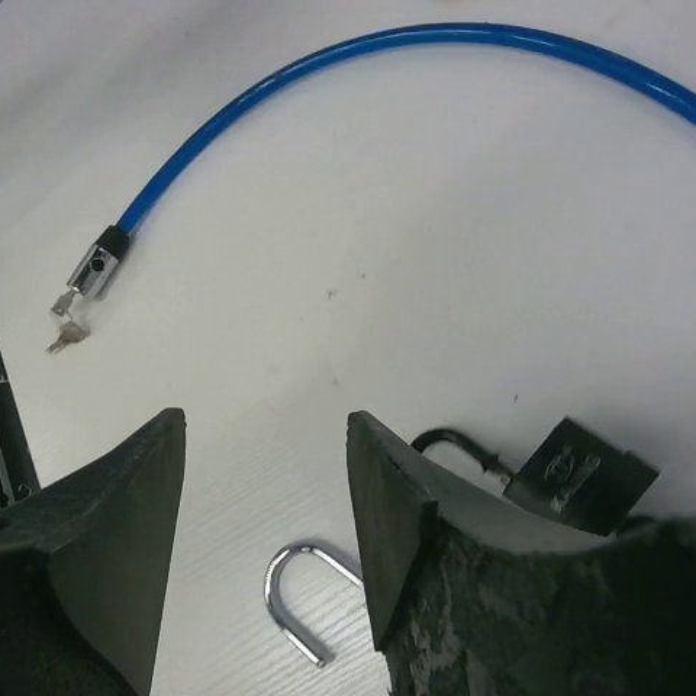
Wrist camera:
Counting only the direction the gripper points, the small silver key is ahead of the jaw tips by 23 cm.
Relative to the end effector, the small silver key falls on the left.
